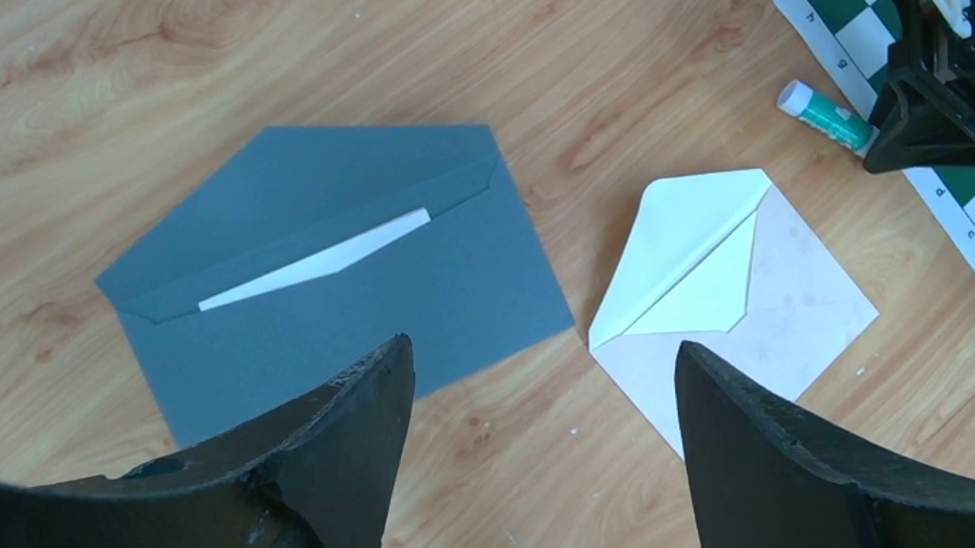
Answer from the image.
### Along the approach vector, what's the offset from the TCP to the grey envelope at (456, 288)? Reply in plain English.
136 mm ahead.

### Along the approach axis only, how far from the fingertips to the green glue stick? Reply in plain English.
247 mm in the pointing direction.

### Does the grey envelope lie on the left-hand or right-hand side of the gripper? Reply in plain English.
I'd say left.

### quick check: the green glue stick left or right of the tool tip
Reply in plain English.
Right, no doubt.

